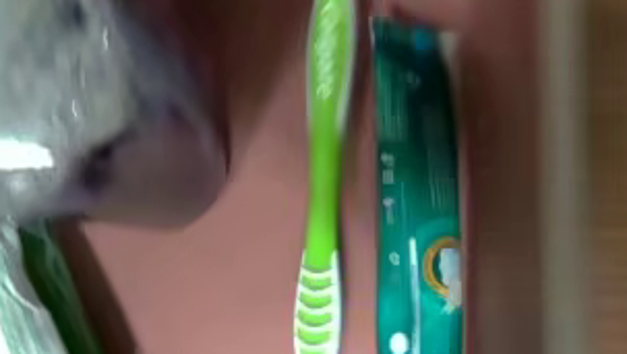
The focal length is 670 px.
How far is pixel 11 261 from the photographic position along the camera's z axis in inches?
6.93

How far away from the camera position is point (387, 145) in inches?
7.43

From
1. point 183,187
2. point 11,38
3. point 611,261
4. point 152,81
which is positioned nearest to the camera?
point 11,38

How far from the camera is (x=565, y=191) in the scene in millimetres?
197

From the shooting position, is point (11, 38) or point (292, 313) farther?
point (292, 313)

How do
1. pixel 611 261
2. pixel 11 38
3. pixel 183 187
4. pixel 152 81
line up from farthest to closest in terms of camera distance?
1. pixel 611 261
2. pixel 183 187
3. pixel 152 81
4. pixel 11 38

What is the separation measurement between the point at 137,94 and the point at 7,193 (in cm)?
2.8

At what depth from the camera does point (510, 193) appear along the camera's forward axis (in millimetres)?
198

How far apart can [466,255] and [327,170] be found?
0.05 m

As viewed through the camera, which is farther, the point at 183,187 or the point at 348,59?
the point at 348,59

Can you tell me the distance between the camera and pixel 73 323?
0.604 ft

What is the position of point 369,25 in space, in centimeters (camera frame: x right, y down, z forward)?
(1.6, -4.5, 20.0)

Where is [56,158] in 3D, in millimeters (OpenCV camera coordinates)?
(-42, -3, 109)

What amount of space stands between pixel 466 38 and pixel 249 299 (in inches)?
3.96

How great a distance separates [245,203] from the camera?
20.1 centimetres

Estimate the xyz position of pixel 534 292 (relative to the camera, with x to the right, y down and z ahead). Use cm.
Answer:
(6.3, 3.3, 19.5)

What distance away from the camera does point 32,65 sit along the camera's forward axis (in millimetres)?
101

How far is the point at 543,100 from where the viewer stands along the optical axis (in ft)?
0.65

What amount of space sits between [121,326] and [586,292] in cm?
13.6

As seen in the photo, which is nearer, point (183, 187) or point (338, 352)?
point (183, 187)

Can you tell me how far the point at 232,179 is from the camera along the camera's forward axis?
0.661ft

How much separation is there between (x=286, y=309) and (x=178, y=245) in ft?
0.12
